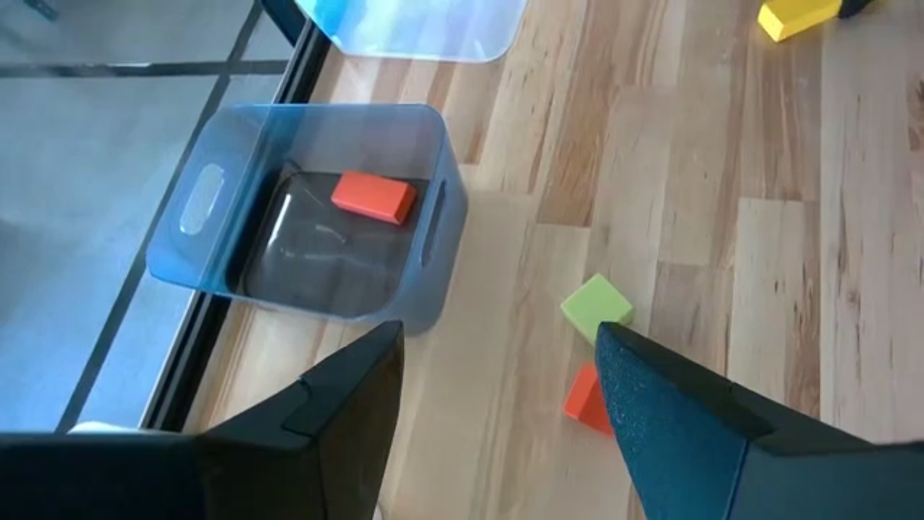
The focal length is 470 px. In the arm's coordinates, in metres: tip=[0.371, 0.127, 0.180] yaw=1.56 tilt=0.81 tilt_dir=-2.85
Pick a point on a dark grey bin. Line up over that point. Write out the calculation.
Dark grey bin: pixel (311, 217)
Spot straight below the gripper: (578, 416)
Gap right in the picture ≈ -0.203 m
Gap up in the picture ≈ 0.168 m
Picture right, in the arm's axes = (cos(yaw), sin(yaw)) = (cos(1.56), sin(1.56)) = (0.011, 1.000)
Picture up, in the arm's axes = (-sin(yaw), cos(yaw)) = (-1.000, 0.011)
Move = gap right × picture right + gap up × picture up = -0.203 × (0.011, 1.000) + 0.168 × (-1.000, 0.011) = (-0.170, -0.201) m
New position = tip + move = (0.371, 0.127) + (-0.170, -0.201) = (0.201, -0.074) m
Distance to move = √((-0.170)² + (-0.201)²) = 0.263 m
Lined up already (within 0.02 m)? 0.263 ≥ 0.02, so no
